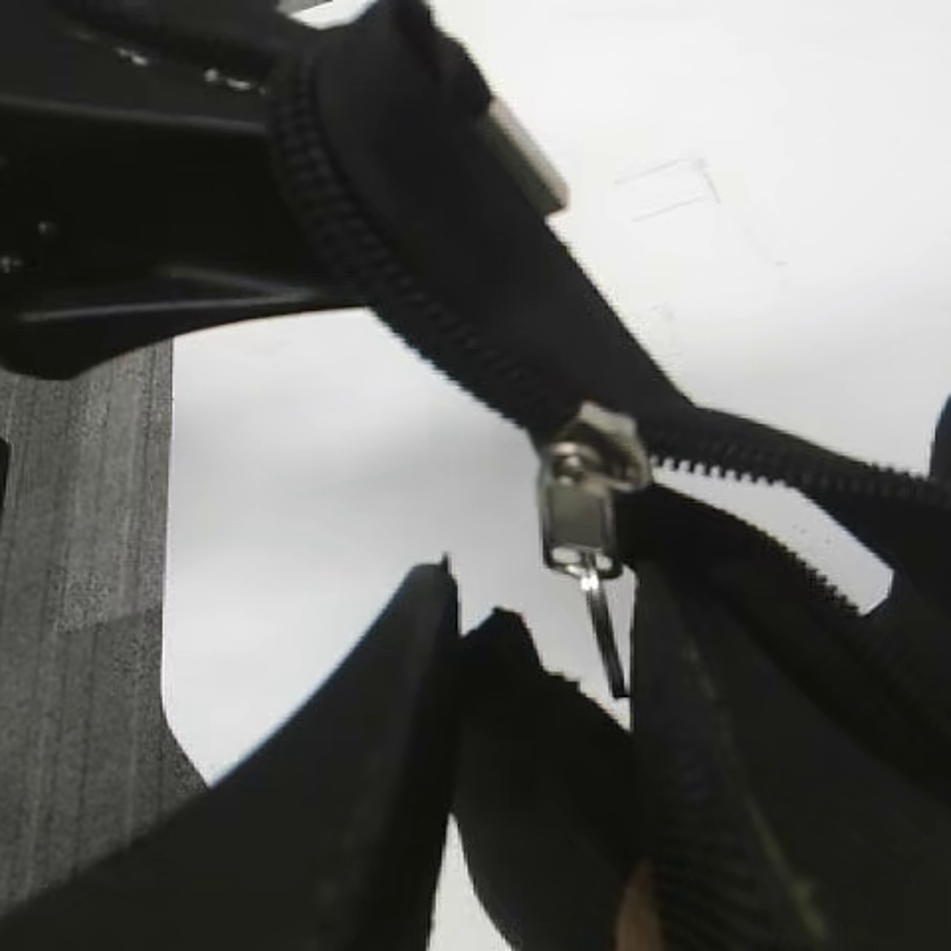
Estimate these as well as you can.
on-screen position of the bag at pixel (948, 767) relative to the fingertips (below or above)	below
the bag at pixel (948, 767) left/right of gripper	right
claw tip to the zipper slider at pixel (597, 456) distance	3.9 cm
